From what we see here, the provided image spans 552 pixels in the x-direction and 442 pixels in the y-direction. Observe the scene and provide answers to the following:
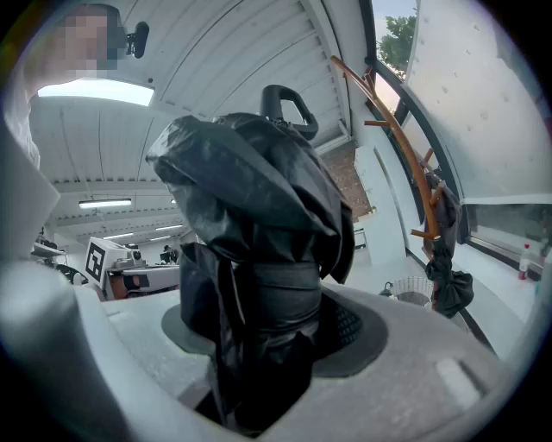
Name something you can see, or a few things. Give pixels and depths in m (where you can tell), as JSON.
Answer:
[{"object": "coat rack", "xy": [412, 164]}, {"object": "folded umbrella", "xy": [251, 199], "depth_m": 0.071}]

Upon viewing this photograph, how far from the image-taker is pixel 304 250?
0.081 m

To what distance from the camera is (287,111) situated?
1.813m

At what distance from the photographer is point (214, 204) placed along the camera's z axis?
75 mm

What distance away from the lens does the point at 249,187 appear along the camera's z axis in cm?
7.0

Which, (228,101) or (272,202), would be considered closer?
(272,202)

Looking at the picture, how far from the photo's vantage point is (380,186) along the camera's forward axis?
1.609 m

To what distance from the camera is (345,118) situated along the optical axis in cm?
201.3

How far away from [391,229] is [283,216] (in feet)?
7.738

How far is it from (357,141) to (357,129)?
0.452 metres

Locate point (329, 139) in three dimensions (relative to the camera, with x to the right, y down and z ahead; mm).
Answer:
(1511, -2090, 2960)

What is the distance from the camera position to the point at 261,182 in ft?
0.229

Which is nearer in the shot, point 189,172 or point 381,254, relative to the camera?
point 189,172

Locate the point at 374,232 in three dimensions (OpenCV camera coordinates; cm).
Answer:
(160.0, 22.1, 172.6)

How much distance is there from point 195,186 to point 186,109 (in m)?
2.081

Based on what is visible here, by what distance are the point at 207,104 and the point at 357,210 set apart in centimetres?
345.1

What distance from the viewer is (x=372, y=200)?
233.3 centimetres

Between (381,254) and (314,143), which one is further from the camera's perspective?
(314,143)
